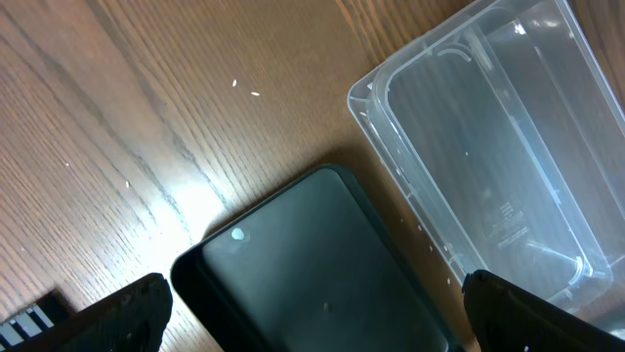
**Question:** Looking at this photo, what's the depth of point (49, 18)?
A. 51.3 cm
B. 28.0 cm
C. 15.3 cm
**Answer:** B

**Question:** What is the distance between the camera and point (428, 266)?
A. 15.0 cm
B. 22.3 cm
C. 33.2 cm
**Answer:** C

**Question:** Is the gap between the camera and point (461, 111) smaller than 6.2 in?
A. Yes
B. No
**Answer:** B

